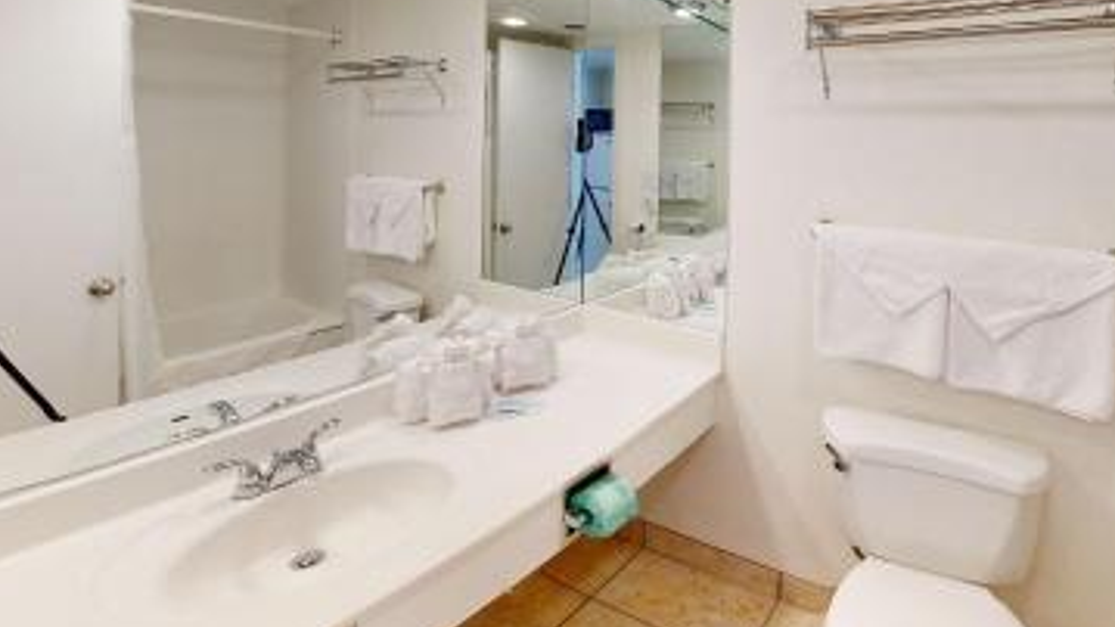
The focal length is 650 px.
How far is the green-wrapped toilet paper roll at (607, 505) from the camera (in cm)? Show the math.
Edges: (565, 506), (640, 506)
True size ≈ 15.3 cm
Size in the image = 640 - 565 = 75 px
Depth = focal length · true size / size in the image = 650 · 15.3 / 75 = 132.6 cm
